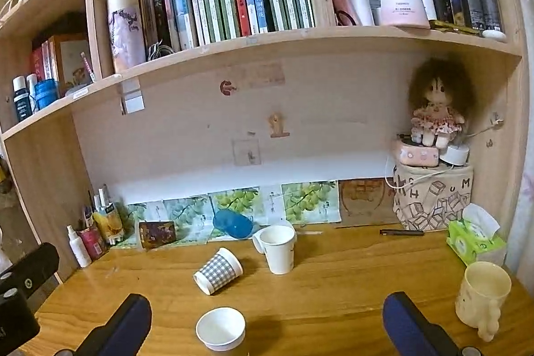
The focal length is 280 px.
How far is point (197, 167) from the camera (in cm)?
76.7
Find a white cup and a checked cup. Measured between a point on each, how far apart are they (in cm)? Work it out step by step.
White cup: at (279, 249), depth ≈ 55.3 cm
Checked cup: at (218, 271), depth ≈ 54.5 cm
Difference across the image ≈ 12.9 cm
Depth difference = 55.3 − 54.5 = 0.8 cm
Total distance = √(difference across the image² + depth difference²) = √(12.9² + 0.8²) = 12.9 cm
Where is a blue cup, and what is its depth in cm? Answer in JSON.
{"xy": [233, 224], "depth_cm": 73.1}
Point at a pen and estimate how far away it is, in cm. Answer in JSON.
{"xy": [402, 232], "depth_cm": 63.6}
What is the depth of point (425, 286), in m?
0.473
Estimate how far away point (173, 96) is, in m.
0.677
